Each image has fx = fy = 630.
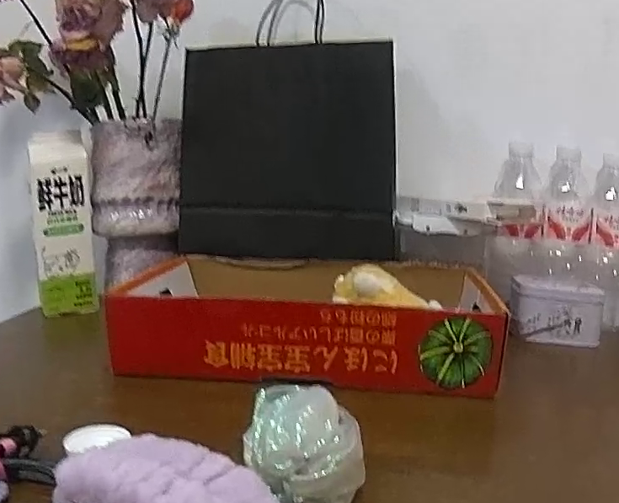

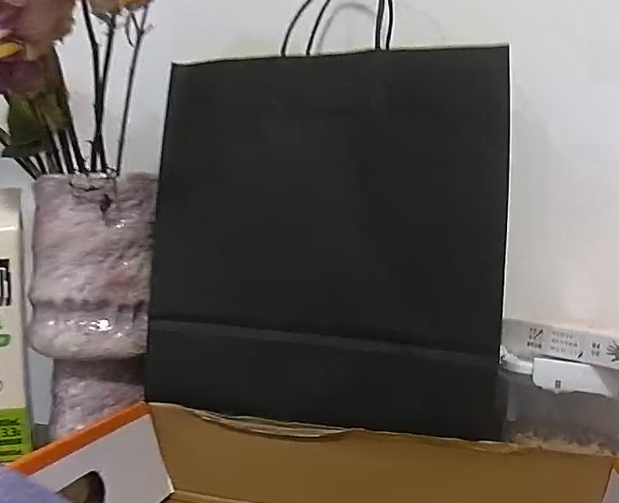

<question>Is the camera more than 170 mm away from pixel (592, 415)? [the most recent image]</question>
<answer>Yep</answer>
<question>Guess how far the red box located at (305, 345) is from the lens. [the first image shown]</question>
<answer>496 mm</answer>
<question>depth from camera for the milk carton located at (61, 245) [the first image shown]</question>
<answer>747 mm</answer>
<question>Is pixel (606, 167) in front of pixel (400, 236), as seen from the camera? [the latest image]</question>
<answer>Nope</answer>
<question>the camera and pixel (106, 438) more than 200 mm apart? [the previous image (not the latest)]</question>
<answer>Yep</answer>
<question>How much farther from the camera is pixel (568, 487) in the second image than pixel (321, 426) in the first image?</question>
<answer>60 mm</answer>
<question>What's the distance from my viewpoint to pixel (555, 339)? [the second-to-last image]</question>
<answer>671 mm</answer>
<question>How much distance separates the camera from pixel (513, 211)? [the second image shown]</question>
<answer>502 mm</answer>
